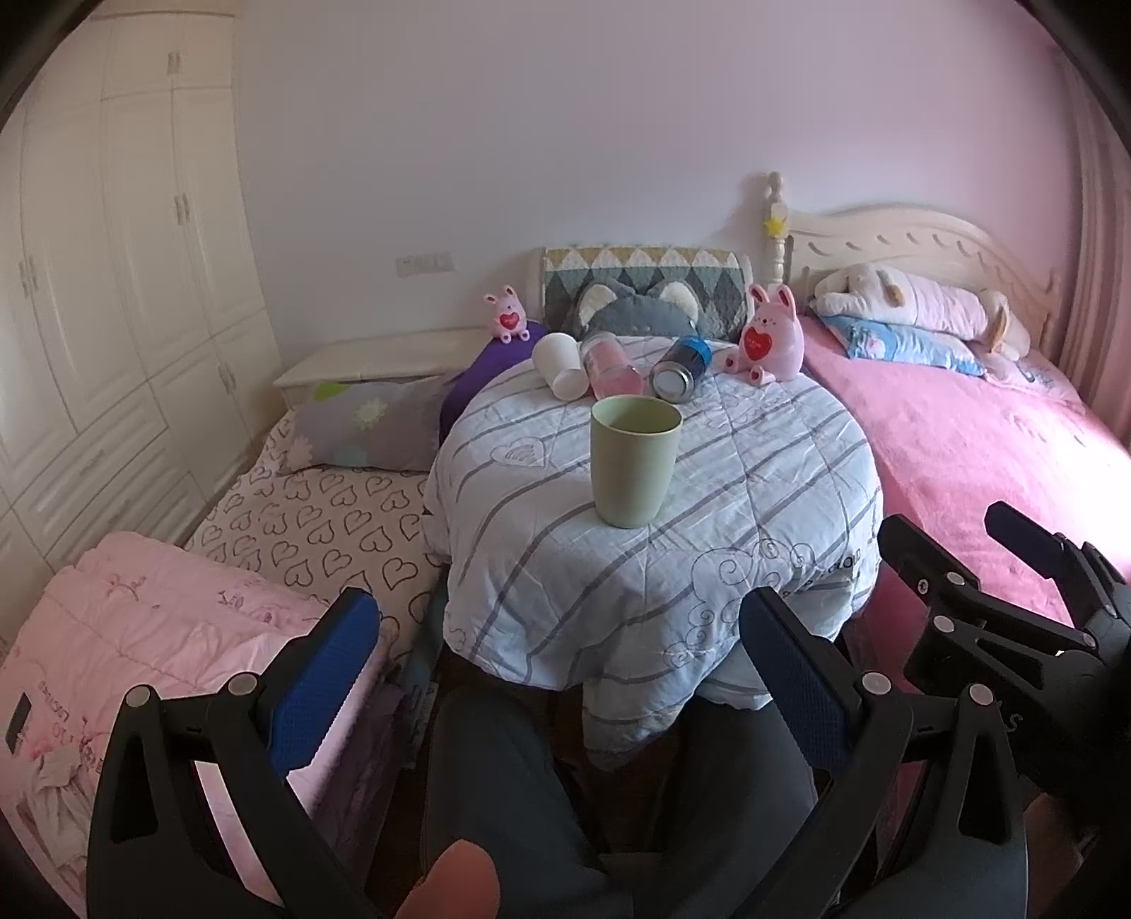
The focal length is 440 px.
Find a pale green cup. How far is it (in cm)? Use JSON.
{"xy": [633, 460], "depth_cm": 34.2}
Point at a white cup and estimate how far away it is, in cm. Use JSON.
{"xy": [560, 361], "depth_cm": 58.4}
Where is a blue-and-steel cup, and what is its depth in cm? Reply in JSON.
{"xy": [681, 368], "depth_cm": 54.5}
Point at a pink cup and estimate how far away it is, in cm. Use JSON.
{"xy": [610, 365], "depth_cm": 54.9}
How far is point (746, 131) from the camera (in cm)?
103.9
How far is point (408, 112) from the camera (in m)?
1.167
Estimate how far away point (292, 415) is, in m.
1.423
